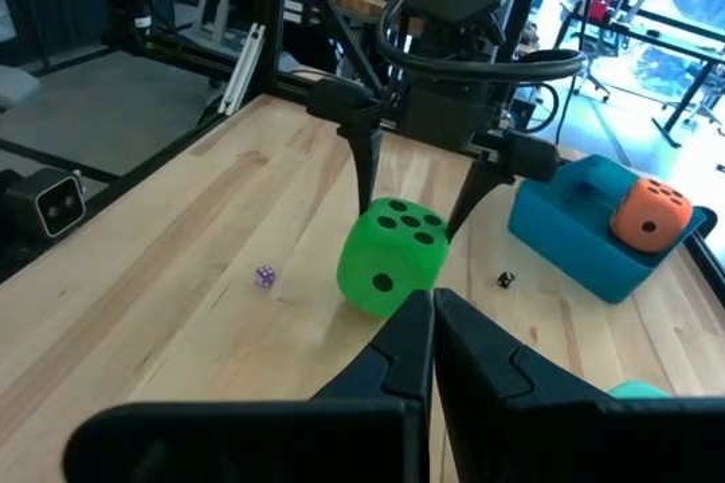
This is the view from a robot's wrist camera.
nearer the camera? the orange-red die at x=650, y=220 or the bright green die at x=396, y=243 the bright green die
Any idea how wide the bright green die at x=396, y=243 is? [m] about 0.078 m
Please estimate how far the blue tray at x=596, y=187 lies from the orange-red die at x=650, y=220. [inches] about 5.5 in
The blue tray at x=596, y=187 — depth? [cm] about 72.1 cm
